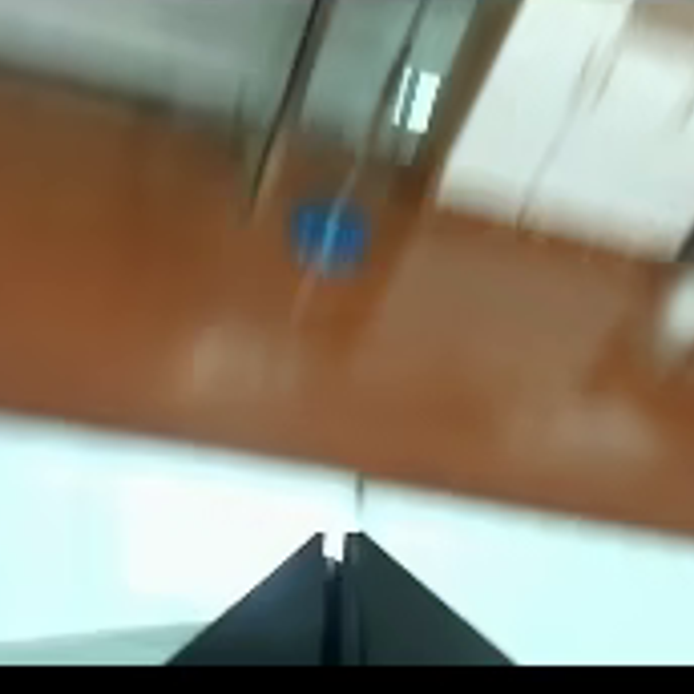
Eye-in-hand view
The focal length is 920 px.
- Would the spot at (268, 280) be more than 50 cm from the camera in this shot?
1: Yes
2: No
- 1: Yes
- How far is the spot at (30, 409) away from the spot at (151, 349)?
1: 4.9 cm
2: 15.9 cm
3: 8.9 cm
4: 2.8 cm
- 2: 15.9 cm
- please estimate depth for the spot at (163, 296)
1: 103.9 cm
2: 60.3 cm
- 1: 103.9 cm
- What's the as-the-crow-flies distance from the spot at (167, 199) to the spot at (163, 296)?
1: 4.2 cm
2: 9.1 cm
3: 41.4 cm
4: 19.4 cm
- 4: 19.4 cm
